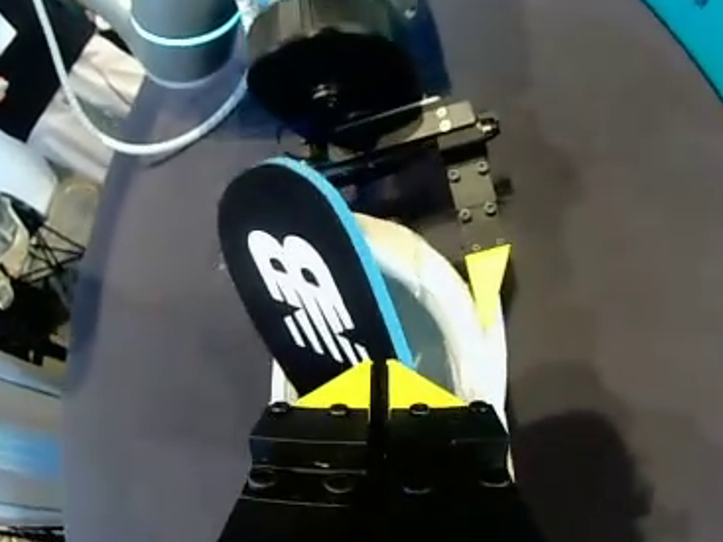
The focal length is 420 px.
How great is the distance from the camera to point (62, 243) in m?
1.93

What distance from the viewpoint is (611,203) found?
0.21 meters

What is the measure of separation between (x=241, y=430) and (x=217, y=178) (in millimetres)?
222

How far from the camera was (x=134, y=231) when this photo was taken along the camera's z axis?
38.8 centimetres

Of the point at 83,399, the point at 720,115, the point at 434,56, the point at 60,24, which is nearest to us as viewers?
the point at 720,115

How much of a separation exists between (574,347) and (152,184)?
1.386ft

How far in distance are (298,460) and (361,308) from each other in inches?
1.94

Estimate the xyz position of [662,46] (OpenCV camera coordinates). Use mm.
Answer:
(229, -161, 217)

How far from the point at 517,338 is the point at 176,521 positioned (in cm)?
27.3

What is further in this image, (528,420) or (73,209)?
(73,209)

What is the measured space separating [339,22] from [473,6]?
24.9 cm

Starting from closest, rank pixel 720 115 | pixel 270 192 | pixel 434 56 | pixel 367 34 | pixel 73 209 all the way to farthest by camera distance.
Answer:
pixel 270 192
pixel 367 34
pixel 720 115
pixel 434 56
pixel 73 209

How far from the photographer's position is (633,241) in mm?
195

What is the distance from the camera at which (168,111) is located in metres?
0.46

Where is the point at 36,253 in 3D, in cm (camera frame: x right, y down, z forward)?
(-179.4, -1.9, 177.5)

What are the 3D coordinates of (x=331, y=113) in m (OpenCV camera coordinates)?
(-0.014, -0.072, 0.181)

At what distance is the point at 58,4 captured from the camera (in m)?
0.70

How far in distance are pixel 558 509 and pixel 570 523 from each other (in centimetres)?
1.1

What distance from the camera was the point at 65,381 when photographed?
0.36m

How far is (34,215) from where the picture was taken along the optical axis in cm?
156.8

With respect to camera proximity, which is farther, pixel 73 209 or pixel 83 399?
pixel 73 209

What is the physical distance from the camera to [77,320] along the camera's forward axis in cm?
38.5

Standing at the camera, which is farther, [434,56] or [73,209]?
[73,209]
